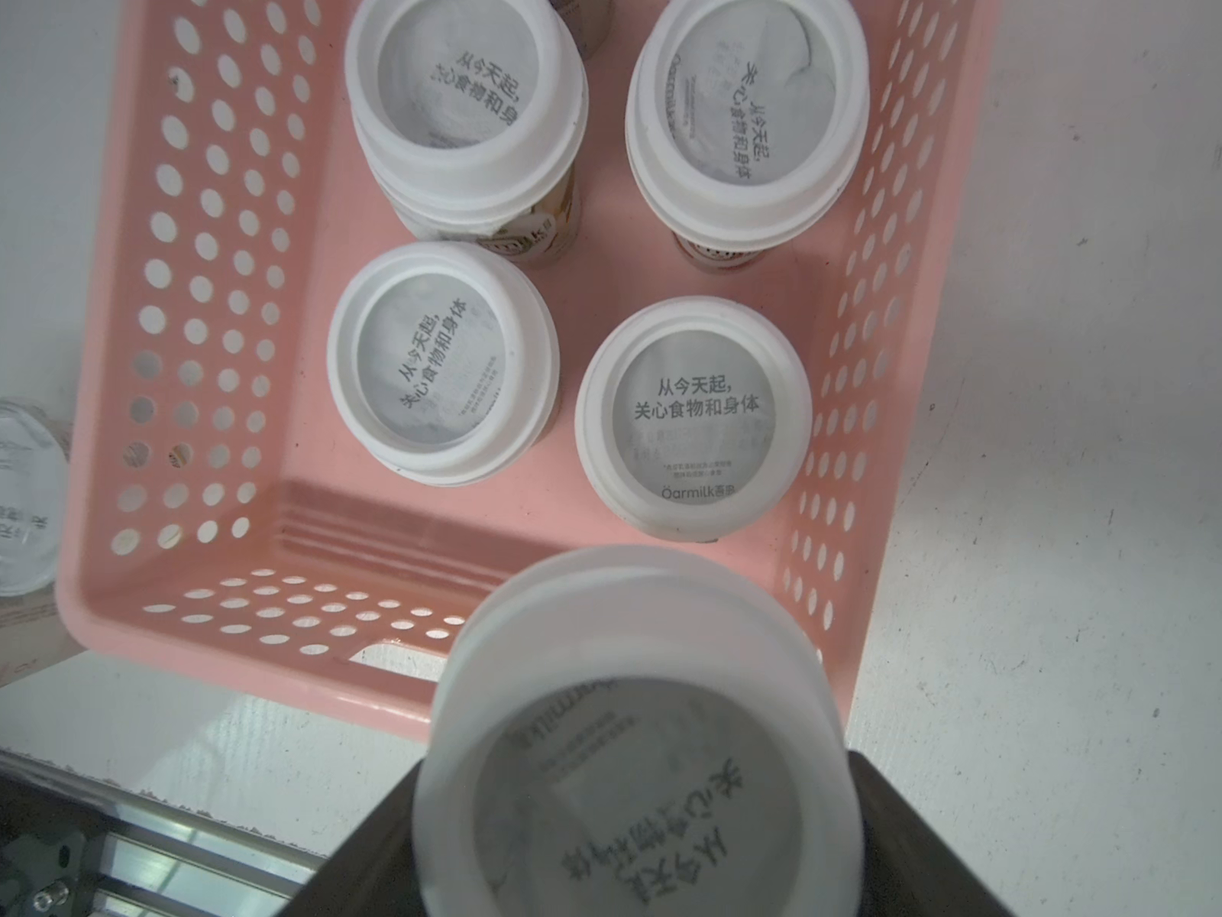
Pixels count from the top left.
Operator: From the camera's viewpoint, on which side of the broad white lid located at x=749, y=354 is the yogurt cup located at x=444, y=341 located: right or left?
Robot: left
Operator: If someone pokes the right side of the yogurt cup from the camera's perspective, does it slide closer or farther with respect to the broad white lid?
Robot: farther
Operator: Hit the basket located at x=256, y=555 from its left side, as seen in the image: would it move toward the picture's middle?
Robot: yes
